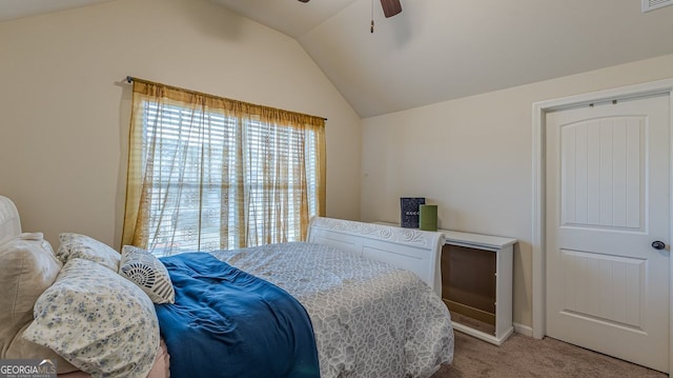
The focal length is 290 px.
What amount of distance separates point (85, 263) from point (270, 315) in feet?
2.74

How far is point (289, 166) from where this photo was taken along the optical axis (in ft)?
11.1

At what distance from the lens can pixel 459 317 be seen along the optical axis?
295 cm

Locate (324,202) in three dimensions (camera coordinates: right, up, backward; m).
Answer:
(-0.16, -0.18, -3.70)

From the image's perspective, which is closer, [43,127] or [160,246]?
[43,127]

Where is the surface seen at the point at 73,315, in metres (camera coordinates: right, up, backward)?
(-0.82, -0.40, -0.90)

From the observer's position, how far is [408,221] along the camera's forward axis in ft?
10.6

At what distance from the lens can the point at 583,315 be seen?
244cm

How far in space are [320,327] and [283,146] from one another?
7.63 feet

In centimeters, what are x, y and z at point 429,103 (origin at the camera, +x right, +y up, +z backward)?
(110, 101, -338)

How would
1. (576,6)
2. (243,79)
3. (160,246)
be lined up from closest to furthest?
1. (576,6)
2. (160,246)
3. (243,79)

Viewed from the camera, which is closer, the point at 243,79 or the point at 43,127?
the point at 43,127

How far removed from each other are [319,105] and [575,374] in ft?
11.6

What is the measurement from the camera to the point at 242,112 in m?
2.99

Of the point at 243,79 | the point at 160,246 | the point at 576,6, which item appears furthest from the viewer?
the point at 243,79

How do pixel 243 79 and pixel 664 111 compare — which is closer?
pixel 664 111

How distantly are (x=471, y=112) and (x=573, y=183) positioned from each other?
113 centimetres

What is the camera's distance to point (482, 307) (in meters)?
2.85

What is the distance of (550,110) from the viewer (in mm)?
2592

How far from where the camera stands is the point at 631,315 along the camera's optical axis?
2.23 m

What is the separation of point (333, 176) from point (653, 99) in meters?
3.02

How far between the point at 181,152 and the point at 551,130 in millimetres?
3373

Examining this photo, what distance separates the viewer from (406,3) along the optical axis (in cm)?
260
